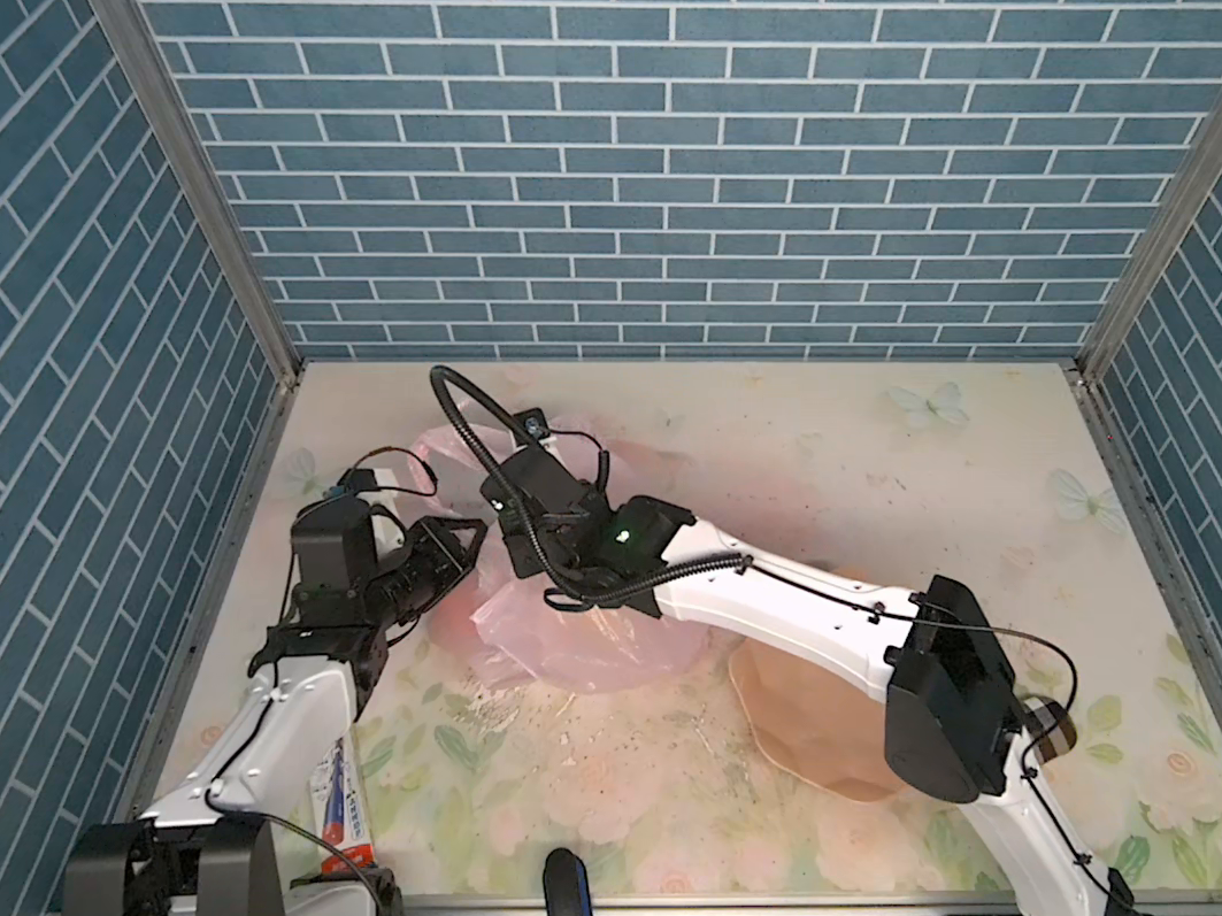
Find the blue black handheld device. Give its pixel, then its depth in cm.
(566, 887), 77.3 cm
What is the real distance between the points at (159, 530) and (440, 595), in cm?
39.9
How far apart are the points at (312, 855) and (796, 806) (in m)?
0.469
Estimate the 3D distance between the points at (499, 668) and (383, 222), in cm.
59.4
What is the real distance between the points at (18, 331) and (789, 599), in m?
0.704
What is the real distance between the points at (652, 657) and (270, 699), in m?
0.395
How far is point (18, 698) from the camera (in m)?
0.741
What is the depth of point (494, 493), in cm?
63.9
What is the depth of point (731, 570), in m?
0.582
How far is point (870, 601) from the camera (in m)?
0.562
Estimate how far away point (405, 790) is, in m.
0.854
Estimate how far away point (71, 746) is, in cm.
81.4
